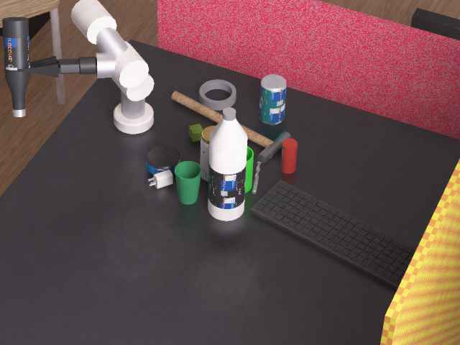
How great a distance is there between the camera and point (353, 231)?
3.17m

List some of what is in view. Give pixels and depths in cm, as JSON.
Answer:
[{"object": "bottle", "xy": [16, 60], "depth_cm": 309.2}]

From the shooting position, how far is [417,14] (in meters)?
4.70

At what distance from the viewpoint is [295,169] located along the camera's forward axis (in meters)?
3.34

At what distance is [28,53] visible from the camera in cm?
310.8

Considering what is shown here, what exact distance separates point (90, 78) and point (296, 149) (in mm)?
1847

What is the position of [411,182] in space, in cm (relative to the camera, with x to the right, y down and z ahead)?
(45.2, 2.6, 331.3)

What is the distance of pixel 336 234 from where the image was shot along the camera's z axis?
10.360 feet

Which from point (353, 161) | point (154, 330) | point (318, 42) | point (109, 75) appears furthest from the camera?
point (318, 42)

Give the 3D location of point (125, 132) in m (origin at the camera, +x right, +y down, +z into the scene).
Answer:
(-0.268, -0.102, 3.413)

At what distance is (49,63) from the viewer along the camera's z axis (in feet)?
10.40

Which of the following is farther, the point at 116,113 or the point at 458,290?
the point at 116,113

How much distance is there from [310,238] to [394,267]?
21.1 cm

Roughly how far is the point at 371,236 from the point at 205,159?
0.45 m

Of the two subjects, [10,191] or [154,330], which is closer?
[154,330]

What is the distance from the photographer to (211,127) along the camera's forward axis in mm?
3231

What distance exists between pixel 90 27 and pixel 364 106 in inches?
38.05

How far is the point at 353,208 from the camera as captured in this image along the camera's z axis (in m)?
3.24
